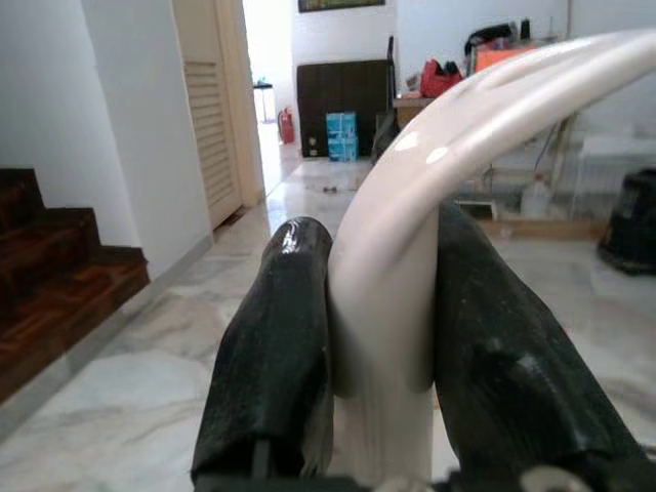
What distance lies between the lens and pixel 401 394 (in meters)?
0.08

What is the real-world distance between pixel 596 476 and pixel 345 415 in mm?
48

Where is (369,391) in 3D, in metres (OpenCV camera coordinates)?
(0.007, 0.028, 0.075)

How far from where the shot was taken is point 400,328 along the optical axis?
0.07 metres

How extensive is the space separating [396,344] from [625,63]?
0.262ft

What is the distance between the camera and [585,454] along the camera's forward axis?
0.08 meters

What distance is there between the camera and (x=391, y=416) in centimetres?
7.9

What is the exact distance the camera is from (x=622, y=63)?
0.09 metres

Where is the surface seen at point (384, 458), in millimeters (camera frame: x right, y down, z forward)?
(11, 46, 85)

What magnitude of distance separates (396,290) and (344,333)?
1.3cm

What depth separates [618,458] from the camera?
79 millimetres

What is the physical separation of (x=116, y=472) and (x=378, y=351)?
1.11 metres

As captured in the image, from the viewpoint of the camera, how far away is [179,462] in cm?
93.8

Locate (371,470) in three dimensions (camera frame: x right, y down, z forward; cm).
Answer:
(0.9, 4.9, 8.7)

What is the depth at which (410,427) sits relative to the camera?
0.08 metres

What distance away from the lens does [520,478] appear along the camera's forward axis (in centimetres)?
8.2
